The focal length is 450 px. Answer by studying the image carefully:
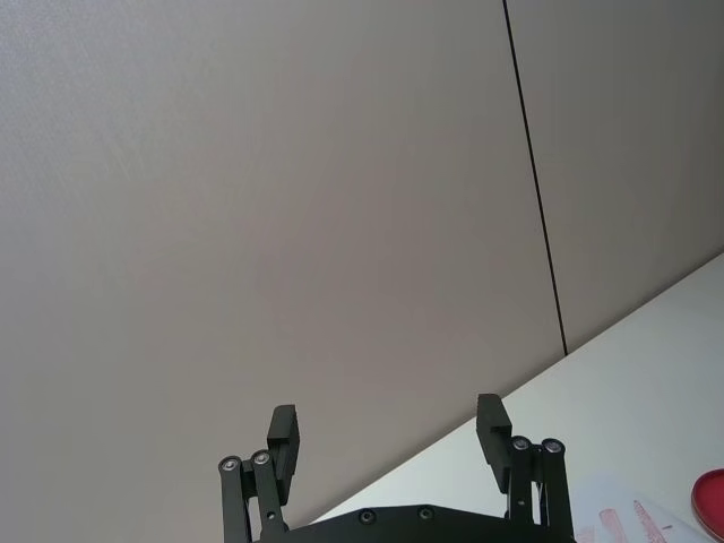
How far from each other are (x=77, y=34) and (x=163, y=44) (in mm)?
50

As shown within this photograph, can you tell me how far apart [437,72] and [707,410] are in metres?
0.380

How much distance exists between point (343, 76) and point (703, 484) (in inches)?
15.81

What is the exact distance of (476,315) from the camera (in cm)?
45.4

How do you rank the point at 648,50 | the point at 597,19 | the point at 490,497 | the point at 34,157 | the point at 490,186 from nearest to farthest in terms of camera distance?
the point at 34,157, the point at 490,497, the point at 490,186, the point at 597,19, the point at 648,50

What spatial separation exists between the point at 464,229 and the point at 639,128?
27.5cm

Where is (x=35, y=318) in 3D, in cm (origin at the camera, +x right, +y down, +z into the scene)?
(-21.4, 3.5, 28.8)

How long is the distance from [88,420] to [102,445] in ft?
0.071

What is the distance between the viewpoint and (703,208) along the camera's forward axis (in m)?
0.599

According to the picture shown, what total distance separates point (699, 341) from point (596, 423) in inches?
7.02

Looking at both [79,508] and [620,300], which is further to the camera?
[620,300]

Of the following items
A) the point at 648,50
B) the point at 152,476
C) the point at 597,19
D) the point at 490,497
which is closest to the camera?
the point at 152,476

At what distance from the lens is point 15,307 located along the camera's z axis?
11.12 inches

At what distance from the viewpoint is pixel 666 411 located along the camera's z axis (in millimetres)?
396

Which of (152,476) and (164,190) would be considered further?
(152,476)

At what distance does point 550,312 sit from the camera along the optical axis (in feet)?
1.638

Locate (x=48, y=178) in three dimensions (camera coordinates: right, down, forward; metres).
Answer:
(-0.201, -0.055, 0.281)

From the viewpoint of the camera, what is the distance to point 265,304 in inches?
13.97

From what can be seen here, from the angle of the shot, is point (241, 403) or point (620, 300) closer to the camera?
point (241, 403)

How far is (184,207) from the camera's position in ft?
1.048

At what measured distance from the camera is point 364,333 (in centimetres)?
39.9

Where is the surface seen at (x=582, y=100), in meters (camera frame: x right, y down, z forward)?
(0.234, -0.176, 0.474)

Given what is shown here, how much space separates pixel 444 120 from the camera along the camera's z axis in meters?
0.404
